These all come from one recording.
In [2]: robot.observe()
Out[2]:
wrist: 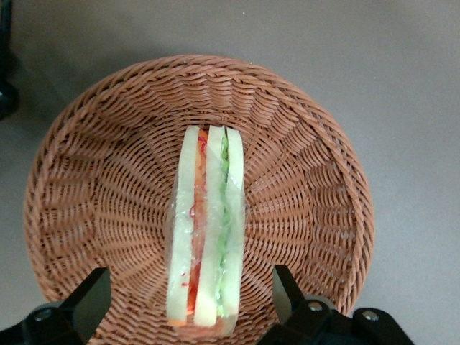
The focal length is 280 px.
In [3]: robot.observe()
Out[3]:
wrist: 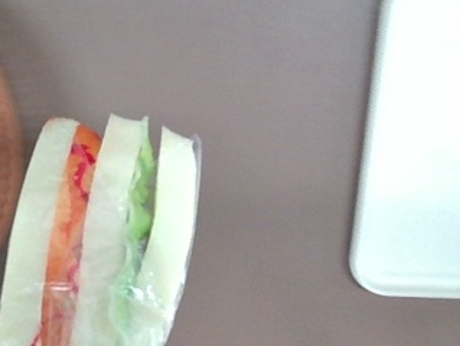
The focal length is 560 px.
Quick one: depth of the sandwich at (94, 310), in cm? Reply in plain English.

About 11.7cm.

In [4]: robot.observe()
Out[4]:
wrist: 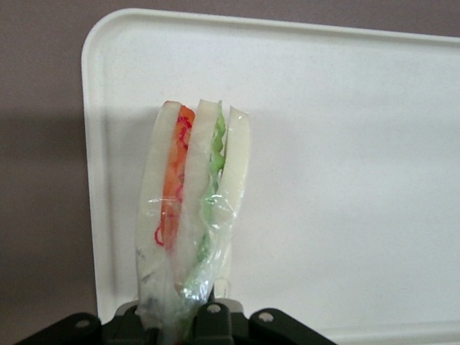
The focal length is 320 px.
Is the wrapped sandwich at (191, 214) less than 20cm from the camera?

yep

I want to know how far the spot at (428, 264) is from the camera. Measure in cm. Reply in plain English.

Looks like 28.7cm.

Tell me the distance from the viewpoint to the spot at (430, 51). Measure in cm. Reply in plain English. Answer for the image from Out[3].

It's about 46.5cm away.

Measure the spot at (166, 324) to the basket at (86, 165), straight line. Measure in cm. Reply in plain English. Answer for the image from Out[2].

Somewhere around 17.7cm.

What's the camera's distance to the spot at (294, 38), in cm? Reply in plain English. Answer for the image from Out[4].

Maybe 22.4cm.

